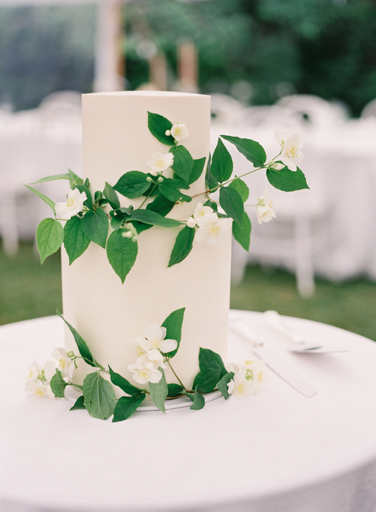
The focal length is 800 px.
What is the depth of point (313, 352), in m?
1.077
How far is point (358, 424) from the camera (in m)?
0.886
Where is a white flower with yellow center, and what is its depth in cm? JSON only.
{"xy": [289, 149], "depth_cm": 90.8}
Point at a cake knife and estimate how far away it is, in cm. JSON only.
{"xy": [271, 359], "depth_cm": 106.1}
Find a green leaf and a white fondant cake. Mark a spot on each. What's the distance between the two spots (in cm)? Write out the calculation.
Green leaf: pixel (80, 343), depth: about 92.8 cm
White fondant cake: pixel (155, 244), depth: about 90.3 cm
Difference in the image plane: about 14.4 cm
Depth difference = 92.8 - 90.3 = 2.5 cm
Total distance = sqrt(difference in the image plane^2 + depth difference^2) = sqrt(14.4^2 + 2.5^2) = 14.6 cm
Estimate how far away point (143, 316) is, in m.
0.916
